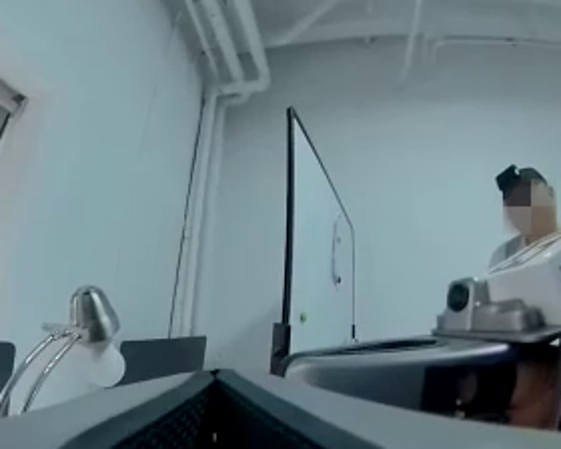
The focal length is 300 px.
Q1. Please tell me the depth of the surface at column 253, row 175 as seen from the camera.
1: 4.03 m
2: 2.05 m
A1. 2

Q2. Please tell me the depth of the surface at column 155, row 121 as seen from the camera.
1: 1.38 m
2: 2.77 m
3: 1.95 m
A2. 1

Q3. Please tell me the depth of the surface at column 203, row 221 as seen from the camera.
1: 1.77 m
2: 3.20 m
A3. 1

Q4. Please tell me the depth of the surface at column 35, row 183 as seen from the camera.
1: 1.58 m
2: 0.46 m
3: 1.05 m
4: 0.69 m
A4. 4

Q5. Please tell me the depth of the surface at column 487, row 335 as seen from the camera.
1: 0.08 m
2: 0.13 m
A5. 2

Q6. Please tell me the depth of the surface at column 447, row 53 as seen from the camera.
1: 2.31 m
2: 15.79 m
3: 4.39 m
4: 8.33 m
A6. 1

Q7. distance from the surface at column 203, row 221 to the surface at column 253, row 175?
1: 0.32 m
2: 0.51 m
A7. 2

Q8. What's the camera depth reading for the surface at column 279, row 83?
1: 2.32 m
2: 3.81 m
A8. 1

